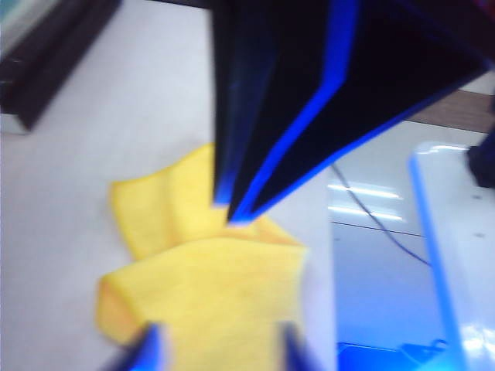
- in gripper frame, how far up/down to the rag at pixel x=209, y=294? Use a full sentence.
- The up/down offset of the rag at pixel x=209, y=294 from the tool axis, in the gripper frame, is 11.7 cm down.
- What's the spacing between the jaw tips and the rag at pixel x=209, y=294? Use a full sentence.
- From the end effector fingertips to the rag at pixel x=209, y=294 it is 17.3 cm.
